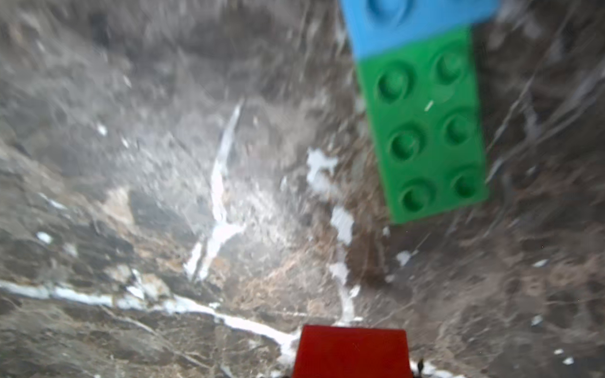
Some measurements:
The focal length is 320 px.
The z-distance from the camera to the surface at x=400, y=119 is 9.2 cm.
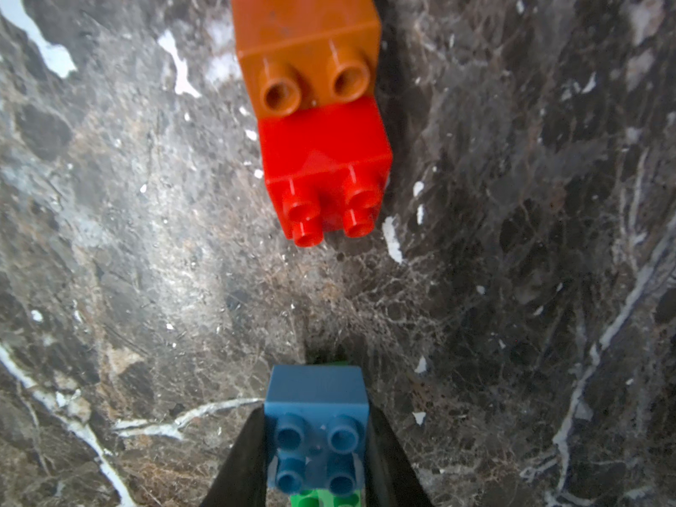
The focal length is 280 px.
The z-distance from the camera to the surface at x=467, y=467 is 15.7 cm.
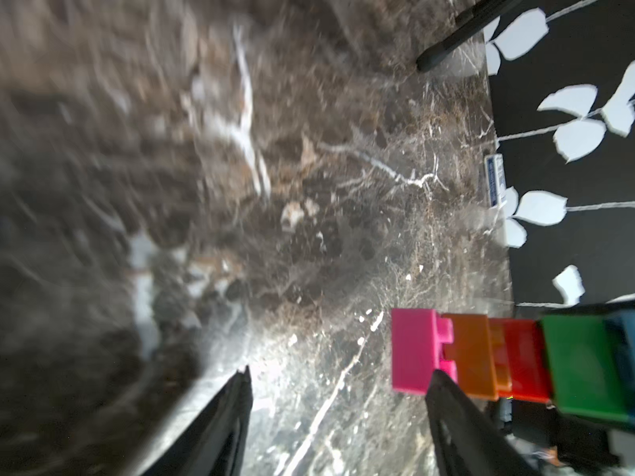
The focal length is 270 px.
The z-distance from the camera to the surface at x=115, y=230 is 8.9 cm.
